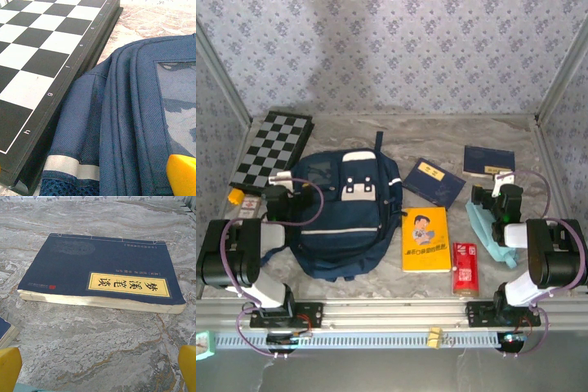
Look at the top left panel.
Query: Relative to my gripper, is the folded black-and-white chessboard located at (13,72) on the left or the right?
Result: Left.
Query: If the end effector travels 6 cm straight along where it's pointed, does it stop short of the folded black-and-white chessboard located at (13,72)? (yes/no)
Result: Yes.
